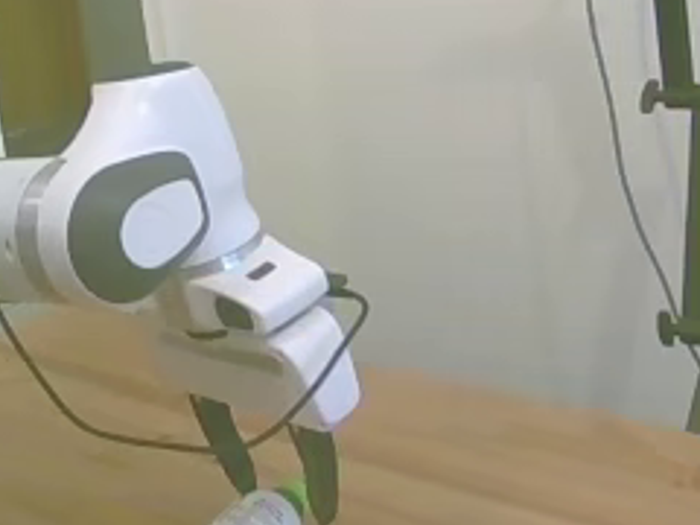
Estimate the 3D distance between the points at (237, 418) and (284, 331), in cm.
16.5
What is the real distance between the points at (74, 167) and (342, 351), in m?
0.22
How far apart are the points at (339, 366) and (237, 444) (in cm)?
16.6
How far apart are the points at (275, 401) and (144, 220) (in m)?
0.18
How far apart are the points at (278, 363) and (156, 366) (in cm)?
15.4
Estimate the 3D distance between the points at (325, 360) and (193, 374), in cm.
14.0
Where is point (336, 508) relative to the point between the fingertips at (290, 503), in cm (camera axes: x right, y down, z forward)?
3.2, -0.6, -3.5
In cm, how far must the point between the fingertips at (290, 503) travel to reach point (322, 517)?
5.0
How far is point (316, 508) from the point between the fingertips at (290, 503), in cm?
5.0
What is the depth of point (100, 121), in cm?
72.3
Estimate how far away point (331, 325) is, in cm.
75.6
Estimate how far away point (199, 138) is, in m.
0.74
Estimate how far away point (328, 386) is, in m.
0.75
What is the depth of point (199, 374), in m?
0.84
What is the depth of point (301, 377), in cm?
74.1
